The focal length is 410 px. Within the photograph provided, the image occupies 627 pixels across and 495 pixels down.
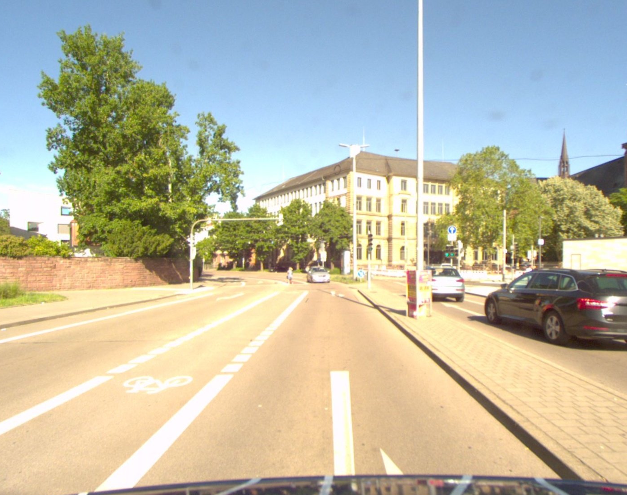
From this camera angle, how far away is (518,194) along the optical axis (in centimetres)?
5972

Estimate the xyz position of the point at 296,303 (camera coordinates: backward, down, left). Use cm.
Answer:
(-1820, 256, 67)

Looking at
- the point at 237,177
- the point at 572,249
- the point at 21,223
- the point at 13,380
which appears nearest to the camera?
the point at 13,380

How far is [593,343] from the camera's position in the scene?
655 cm

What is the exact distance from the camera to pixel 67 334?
1127cm

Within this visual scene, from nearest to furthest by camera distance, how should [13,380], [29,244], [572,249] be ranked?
1. [13,380]
2. [572,249]
3. [29,244]

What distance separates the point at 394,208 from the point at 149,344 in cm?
7360

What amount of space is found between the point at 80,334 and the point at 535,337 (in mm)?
11595

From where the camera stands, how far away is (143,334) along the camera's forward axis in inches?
429

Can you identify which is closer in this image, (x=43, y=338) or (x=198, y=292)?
(x=43, y=338)

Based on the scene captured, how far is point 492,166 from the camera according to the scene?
6310 centimetres

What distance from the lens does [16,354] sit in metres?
8.81

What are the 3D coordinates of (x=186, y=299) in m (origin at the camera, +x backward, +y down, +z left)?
(-22.52, 2.91, 6.80)

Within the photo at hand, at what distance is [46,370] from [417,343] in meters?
6.77

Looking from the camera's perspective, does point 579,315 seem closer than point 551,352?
Yes

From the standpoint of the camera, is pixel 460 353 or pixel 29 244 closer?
pixel 460 353

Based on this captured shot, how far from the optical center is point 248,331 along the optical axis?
11005mm

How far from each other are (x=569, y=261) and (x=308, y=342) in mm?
16245

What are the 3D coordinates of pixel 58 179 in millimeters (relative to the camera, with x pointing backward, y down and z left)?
(-35375, -5563, 21029)

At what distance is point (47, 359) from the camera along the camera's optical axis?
818cm

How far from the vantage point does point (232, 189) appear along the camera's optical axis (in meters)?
35.7

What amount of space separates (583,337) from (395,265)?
64.5 meters

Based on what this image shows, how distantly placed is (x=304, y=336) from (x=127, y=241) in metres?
24.9
